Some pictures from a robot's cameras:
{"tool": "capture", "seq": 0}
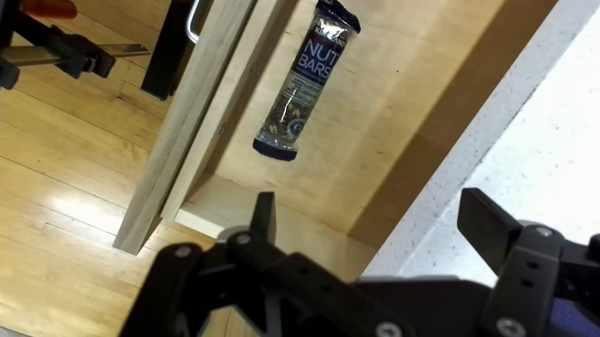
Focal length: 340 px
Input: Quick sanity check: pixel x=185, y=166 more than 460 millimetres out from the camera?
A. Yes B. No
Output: B
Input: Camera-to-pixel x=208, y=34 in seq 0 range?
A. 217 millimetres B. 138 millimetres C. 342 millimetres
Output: A
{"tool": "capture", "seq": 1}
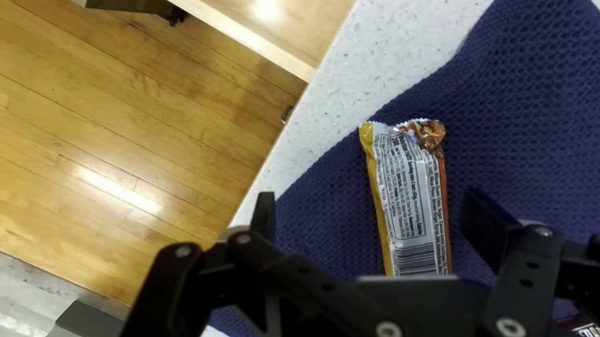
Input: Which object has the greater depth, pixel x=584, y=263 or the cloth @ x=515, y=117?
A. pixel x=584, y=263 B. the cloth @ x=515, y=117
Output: B
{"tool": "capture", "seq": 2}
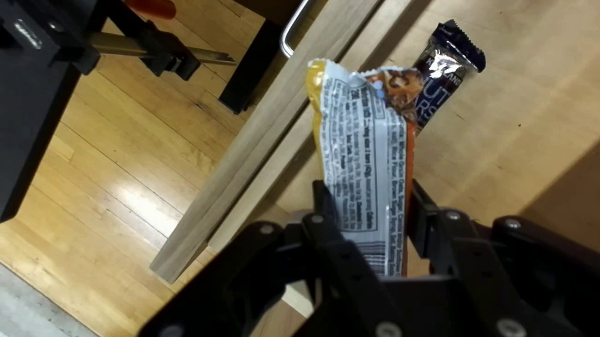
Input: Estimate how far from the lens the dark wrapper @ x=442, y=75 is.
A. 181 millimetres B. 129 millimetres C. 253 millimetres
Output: C
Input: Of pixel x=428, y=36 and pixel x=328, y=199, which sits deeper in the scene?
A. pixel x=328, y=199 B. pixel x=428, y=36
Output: B
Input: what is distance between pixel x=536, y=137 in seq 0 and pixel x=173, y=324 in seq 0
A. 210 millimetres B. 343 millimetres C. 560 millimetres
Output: A
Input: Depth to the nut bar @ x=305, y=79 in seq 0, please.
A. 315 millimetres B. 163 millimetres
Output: A
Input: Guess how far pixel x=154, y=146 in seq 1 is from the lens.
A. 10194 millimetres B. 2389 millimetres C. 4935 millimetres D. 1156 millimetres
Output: D
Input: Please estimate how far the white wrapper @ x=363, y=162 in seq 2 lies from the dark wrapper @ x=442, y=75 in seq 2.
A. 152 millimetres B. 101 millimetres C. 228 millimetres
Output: A
